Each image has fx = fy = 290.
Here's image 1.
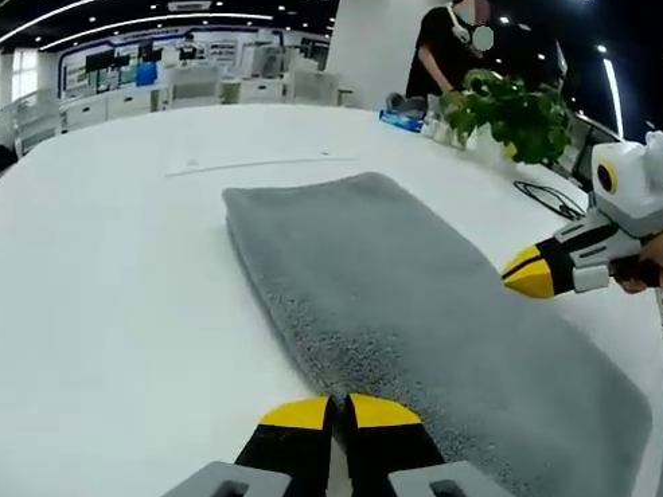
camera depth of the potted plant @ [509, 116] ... 547 mm
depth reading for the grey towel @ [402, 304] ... 162 mm
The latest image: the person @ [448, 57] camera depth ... 1216 mm
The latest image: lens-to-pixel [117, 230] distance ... 201 mm
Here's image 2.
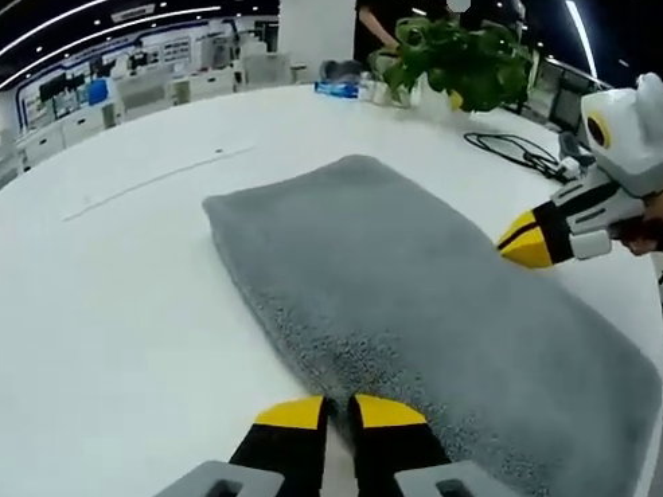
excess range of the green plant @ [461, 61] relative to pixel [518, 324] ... 320 mm
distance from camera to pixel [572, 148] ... 527 mm
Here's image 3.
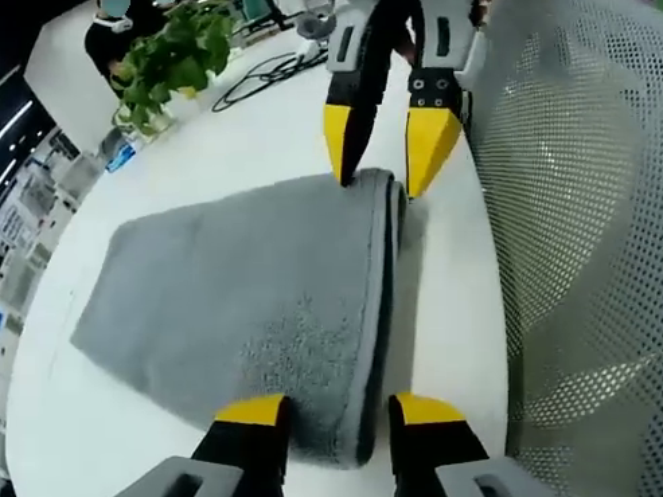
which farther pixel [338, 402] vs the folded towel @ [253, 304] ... The folded towel @ [253, 304]
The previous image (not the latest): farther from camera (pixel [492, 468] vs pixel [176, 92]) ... Pixel [176, 92]
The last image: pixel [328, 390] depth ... 117 mm
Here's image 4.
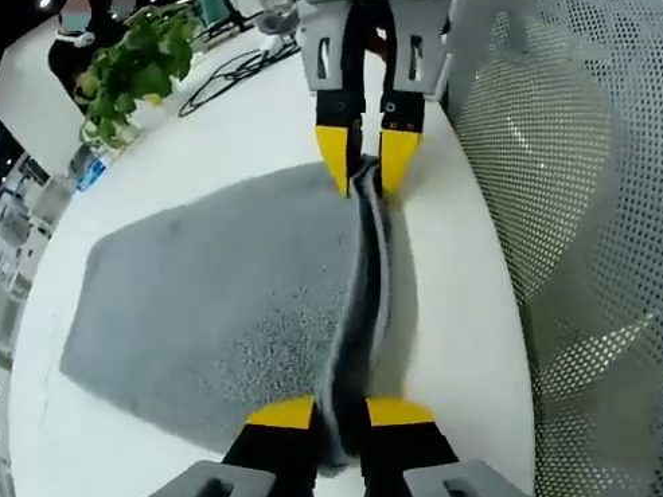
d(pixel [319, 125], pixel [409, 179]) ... 70 mm
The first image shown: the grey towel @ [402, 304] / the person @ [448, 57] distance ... 1633 mm
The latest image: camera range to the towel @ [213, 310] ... 166 mm
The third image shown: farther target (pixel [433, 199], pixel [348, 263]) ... Pixel [433, 199]
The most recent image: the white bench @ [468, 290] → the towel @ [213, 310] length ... 149 mm
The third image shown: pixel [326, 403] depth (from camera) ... 113 mm
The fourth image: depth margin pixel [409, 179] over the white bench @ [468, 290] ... 54 mm
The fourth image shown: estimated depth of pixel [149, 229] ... 246 mm
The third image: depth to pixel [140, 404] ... 168 mm
